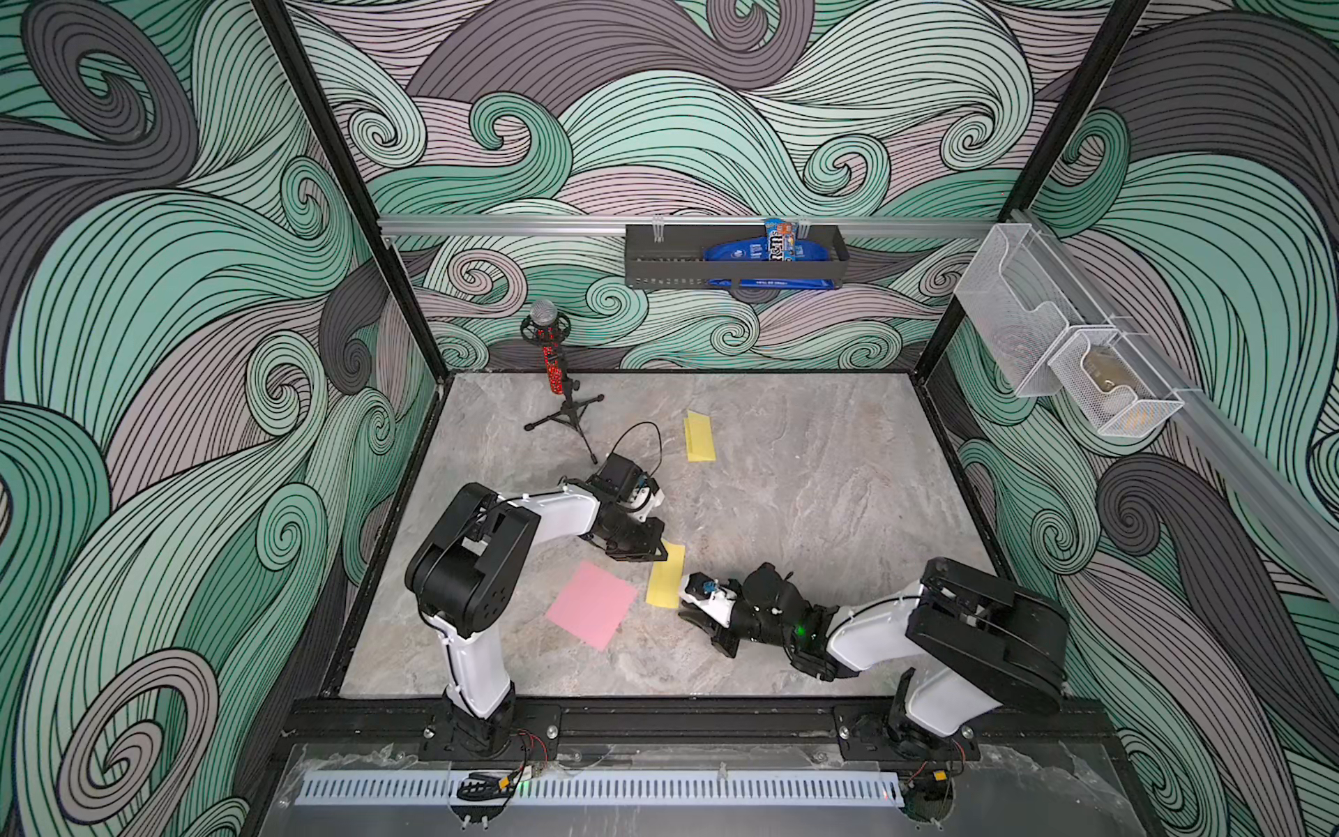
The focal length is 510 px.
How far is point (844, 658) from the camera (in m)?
0.624
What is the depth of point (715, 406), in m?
1.170
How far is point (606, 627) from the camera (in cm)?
85.1
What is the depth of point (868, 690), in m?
0.790
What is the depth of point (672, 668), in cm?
81.1
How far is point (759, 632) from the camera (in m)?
0.739
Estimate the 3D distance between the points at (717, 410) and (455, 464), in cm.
58.4
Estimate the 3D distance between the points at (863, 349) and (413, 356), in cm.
106.4
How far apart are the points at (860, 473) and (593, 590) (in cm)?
58.5
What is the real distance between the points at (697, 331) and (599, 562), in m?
0.573
